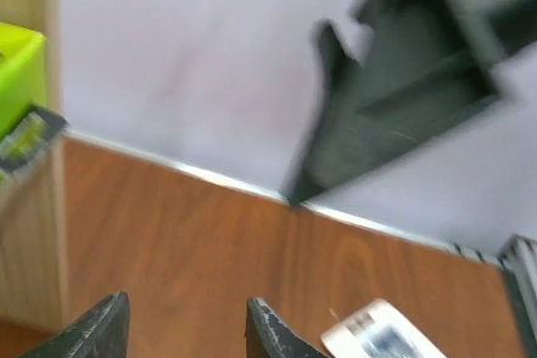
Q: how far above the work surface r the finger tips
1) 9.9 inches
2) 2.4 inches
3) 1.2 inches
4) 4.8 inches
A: 1
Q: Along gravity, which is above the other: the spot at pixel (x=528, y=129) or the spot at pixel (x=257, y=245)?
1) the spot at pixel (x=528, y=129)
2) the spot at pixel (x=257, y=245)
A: 1
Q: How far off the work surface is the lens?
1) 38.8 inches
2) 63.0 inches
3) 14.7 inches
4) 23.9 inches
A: 3
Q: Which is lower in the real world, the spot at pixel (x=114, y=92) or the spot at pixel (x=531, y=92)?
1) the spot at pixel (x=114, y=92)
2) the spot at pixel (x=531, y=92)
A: 1
